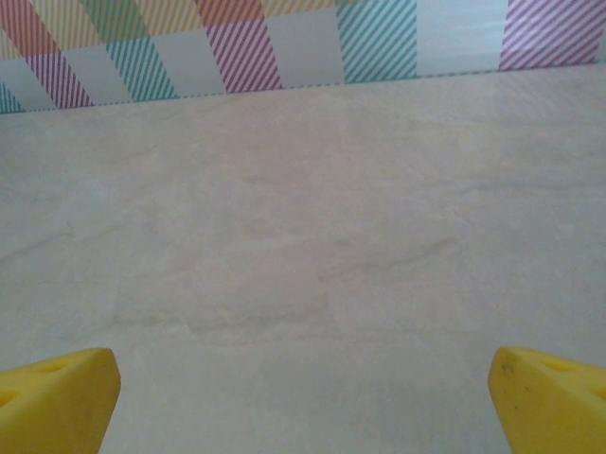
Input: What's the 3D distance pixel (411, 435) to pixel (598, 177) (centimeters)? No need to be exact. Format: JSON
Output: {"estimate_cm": 22}
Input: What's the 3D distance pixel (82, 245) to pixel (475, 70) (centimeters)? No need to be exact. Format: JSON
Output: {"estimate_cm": 45}
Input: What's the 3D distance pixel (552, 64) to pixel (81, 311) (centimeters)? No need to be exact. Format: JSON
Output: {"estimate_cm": 51}
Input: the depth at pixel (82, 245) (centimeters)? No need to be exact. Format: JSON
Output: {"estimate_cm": 33}
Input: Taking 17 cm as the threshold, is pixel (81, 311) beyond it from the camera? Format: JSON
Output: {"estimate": true}
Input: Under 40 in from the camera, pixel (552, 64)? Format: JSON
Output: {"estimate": true}
